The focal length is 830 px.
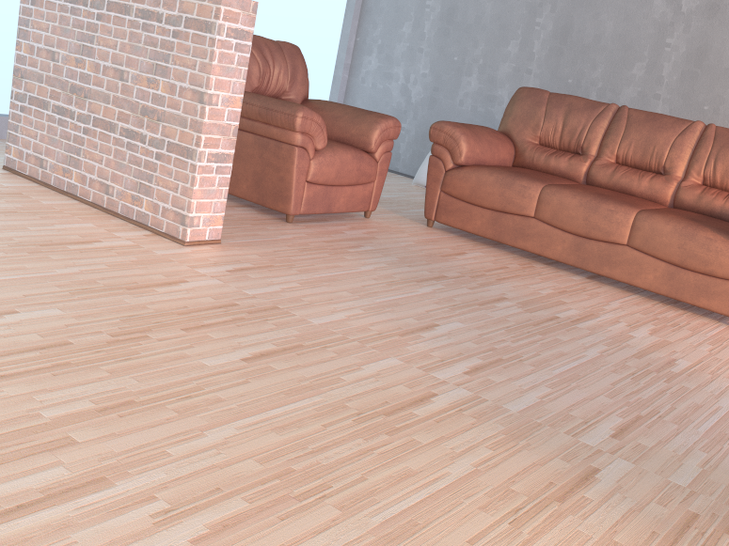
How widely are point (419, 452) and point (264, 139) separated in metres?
2.66

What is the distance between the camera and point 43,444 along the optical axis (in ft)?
5.96

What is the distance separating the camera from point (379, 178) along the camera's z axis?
4944 mm

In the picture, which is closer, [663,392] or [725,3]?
[663,392]

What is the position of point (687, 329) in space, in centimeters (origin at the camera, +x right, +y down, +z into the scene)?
(153, 27, 389)

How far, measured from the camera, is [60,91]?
4041 millimetres

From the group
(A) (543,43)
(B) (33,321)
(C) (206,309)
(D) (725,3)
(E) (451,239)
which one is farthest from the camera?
(A) (543,43)

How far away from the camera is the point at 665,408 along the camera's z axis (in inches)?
109

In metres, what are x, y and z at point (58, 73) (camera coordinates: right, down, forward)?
(-1.46, -0.95, 4.04)

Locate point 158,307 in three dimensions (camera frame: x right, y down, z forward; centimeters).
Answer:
(-68, 11, 278)

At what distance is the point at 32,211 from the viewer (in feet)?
12.0

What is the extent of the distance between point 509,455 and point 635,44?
4.62 m

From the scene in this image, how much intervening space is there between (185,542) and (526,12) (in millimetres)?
5731

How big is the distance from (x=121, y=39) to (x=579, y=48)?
3.73m

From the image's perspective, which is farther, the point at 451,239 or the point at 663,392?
the point at 451,239

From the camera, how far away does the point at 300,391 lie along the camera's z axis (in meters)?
2.34

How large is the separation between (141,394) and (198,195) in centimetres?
157

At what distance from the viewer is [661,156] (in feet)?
16.0

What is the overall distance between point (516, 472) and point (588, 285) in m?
2.48

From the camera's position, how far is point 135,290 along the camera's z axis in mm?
2908

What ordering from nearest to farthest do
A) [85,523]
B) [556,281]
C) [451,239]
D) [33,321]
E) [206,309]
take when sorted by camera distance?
[85,523] < [33,321] < [206,309] < [556,281] < [451,239]

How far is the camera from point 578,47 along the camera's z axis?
622 centimetres

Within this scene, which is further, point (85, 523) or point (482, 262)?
point (482, 262)
